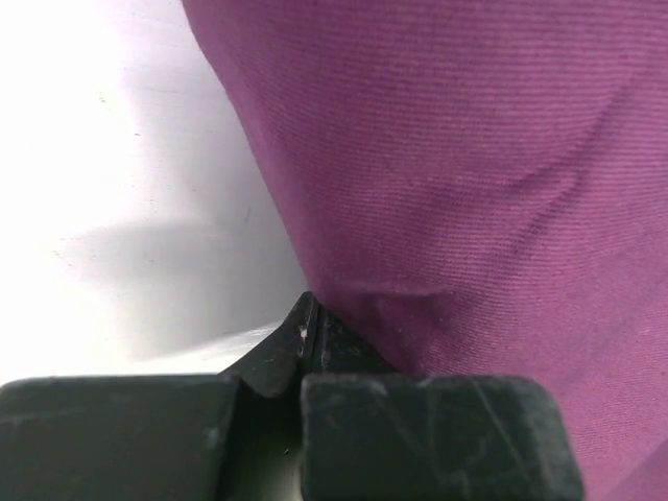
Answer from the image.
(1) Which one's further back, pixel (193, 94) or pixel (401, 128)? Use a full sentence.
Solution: Measured from the camera, the farther of pixel (193, 94) and pixel (401, 128) is pixel (193, 94).
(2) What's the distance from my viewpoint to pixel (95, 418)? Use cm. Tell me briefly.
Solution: The image puts pixel (95, 418) at a depth of 3.2 centimetres.
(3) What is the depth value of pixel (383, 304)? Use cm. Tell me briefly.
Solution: The z-distance from the camera to pixel (383, 304) is 10.7 centimetres.
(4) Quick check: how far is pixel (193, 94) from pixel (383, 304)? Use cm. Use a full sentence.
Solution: A string stretched from pixel (193, 94) to pixel (383, 304) would measure 7.2 centimetres.
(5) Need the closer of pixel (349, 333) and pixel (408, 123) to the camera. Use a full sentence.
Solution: Checking pixel (349, 333) against pixel (408, 123), the one with less depth is pixel (408, 123).
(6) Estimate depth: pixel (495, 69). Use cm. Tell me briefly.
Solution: Looking through the camera, pixel (495, 69) is about 7.1 centimetres away.
